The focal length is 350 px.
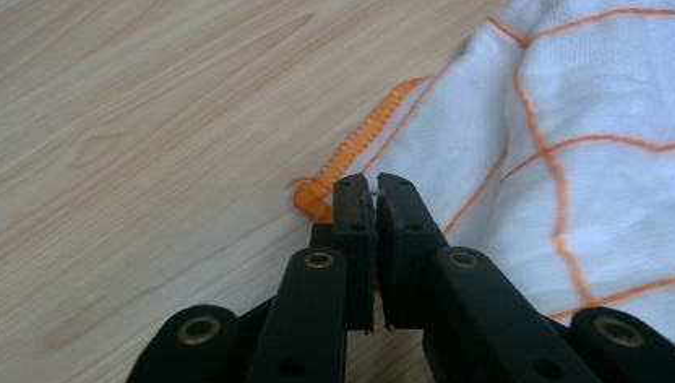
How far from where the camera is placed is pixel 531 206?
0.306 ft

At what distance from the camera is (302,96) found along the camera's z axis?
0.136 m

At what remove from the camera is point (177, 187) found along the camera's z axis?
0.125m

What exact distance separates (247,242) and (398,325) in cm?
5.7

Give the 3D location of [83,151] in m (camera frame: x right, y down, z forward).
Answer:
(-0.098, -0.015, 0.135)

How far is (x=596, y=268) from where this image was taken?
0.288ft

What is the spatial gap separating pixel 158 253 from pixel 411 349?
0.279 ft

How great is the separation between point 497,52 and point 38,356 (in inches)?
7.09

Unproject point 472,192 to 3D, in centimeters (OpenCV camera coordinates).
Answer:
(3.9, 0.0, 10.1)

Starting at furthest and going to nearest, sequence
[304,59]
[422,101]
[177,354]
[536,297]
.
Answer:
[304,59]
[422,101]
[536,297]
[177,354]

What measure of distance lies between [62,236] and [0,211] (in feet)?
0.094

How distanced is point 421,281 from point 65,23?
19.7cm

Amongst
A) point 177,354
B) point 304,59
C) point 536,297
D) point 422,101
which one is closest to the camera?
point 177,354

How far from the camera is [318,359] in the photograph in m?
0.049

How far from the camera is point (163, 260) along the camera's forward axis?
0.115 metres

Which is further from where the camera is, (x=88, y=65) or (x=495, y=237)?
(x=88, y=65)

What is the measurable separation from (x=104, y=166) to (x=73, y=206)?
0.018 meters

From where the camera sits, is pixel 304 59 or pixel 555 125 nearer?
pixel 555 125

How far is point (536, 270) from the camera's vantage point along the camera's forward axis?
8.8cm

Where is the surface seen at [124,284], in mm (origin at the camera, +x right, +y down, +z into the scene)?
(-69, 30, 113)

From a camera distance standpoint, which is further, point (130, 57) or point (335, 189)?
point (130, 57)

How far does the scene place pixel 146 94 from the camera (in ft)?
0.471

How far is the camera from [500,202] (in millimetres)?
97
